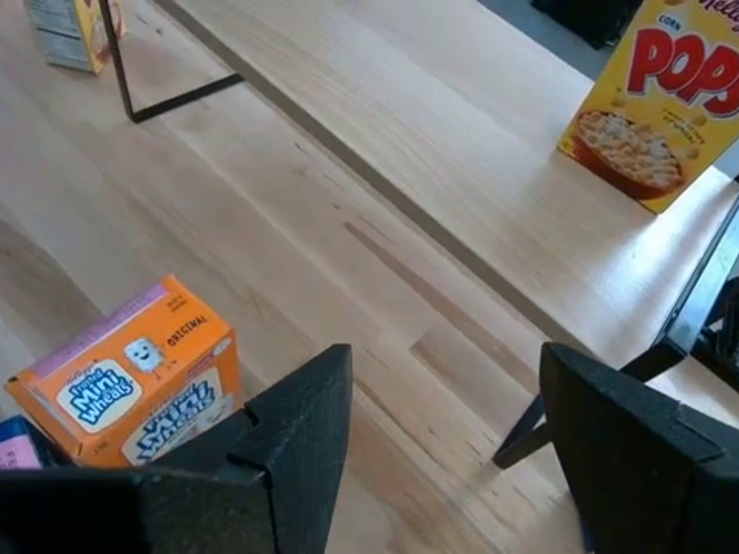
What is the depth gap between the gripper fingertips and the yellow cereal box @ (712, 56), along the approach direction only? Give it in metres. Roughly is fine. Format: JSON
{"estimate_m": 0.15}
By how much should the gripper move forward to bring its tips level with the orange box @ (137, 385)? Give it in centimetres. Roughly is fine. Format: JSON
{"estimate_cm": 7}
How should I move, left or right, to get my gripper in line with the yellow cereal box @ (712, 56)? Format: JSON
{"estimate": "right"}
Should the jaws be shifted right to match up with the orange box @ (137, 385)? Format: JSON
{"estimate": false}
